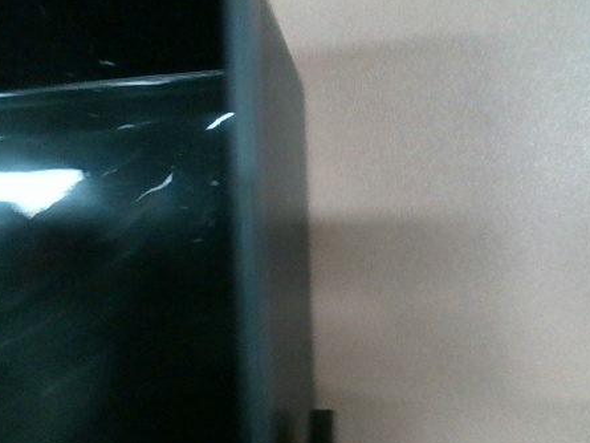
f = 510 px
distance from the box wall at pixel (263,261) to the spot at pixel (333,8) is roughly 12 cm
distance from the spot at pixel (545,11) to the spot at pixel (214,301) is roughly 15 cm
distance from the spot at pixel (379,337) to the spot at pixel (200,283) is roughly 7 cm
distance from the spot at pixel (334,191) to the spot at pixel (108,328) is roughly 10 cm
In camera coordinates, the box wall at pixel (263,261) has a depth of 10 cm.
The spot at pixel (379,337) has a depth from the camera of 19 cm.
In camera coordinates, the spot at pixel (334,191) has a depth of 19 cm.
